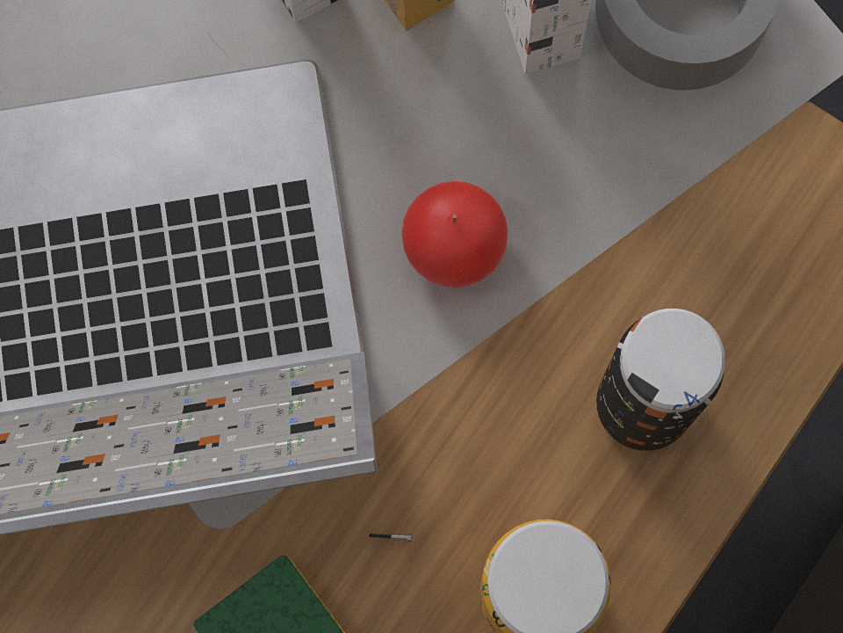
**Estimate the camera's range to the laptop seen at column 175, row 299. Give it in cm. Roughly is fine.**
106 centimeters

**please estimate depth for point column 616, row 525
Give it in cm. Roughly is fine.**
103 centimeters

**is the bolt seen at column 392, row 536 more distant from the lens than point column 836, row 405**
no

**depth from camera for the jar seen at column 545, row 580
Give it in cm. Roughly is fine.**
90 centimeters

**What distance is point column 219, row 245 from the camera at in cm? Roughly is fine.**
106 centimeters

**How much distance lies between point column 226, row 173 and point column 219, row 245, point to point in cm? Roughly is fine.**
5 centimeters

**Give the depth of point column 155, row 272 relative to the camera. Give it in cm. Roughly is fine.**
106 centimeters

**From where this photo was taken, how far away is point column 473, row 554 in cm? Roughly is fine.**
103 centimeters

